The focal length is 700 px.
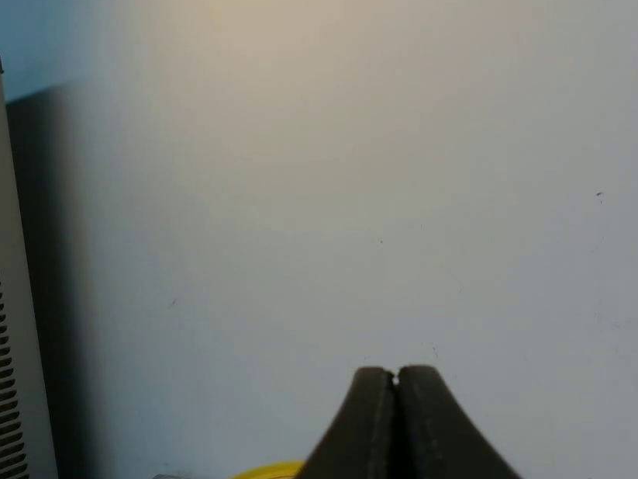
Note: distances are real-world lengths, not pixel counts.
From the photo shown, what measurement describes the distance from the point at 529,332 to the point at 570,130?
0.206 metres

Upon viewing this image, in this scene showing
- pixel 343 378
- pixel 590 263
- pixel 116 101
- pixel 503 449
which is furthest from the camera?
pixel 116 101

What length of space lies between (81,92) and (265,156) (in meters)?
0.426

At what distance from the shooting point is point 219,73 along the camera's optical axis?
95.0 cm

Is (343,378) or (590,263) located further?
(343,378)

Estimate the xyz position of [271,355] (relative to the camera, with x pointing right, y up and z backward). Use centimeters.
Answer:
(-6.4, -15.8, -96.2)

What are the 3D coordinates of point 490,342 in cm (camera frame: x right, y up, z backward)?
(18.1, -10.9, -73.3)

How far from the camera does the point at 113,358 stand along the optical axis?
4.033 ft

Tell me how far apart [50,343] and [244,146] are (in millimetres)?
674

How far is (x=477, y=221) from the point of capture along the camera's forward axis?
2.366ft

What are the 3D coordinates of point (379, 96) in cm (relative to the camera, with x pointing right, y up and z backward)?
(6.8, 15.9, -78.1)

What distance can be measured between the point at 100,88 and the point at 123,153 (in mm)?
111

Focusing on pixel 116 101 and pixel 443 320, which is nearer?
pixel 443 320

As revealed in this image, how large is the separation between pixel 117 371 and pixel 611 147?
0.910 m

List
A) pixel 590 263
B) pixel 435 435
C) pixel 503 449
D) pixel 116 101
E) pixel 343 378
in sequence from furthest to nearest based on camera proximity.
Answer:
pixel 116 101
pixel 343 378
pixel 503 449
pixel 590 263
pixel 435 435

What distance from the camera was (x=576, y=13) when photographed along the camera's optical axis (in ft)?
2.045

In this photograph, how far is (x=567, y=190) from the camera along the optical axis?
652 mm

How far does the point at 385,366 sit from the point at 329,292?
117mm

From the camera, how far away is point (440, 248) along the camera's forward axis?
0.756 meters

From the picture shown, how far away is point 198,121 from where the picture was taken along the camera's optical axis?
993 millimetres

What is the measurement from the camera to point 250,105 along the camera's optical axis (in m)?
0.919

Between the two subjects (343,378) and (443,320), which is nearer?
(443,320)

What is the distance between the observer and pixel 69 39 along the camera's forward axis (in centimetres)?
117.4
